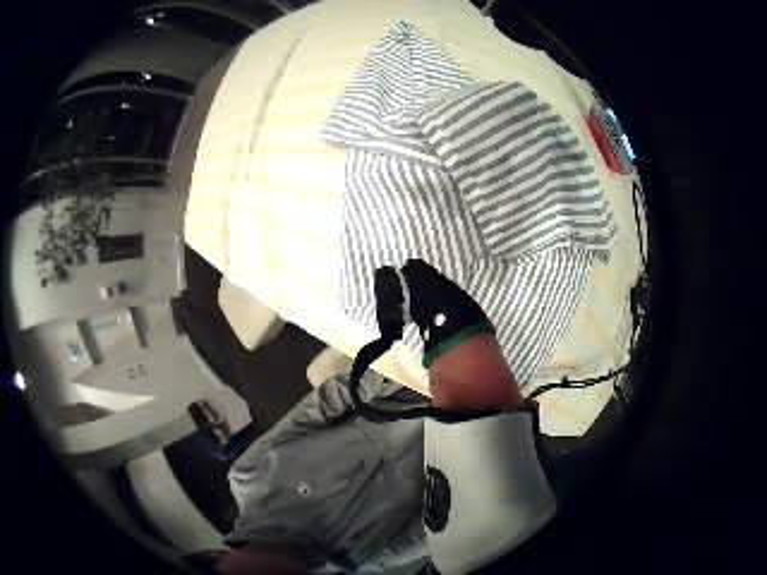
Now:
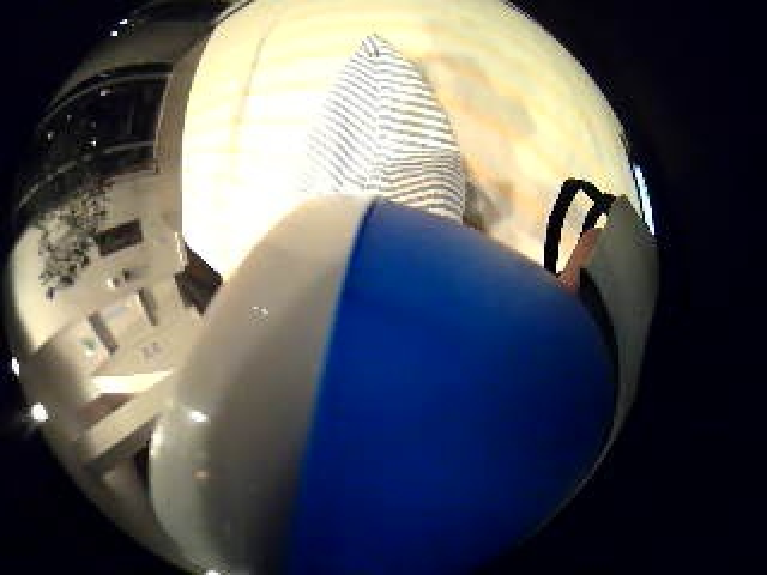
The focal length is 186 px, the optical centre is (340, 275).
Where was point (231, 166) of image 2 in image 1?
[254, 139]
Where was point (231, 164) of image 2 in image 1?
[255, 137]
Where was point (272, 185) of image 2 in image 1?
[299, 143]
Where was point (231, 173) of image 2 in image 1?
[253, 145]
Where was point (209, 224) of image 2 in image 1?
[217, 207]
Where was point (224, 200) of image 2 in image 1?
[239, 175]
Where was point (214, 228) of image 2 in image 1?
[221, 211]
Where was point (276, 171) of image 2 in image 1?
[307, 129]
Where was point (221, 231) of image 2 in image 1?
[229, 210]
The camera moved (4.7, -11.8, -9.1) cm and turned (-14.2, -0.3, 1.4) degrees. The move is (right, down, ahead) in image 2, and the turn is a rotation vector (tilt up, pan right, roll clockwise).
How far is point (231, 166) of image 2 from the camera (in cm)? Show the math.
Match in image 1: (254, 139)
Lens distortion: too large to triangulate
Depth by eye ≈ 32.6 cm
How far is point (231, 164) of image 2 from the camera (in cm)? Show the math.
Match in image 1: (255, 137)
Lens distortion: too large to triangulate
Depth by eye ≈ 32.4 cm
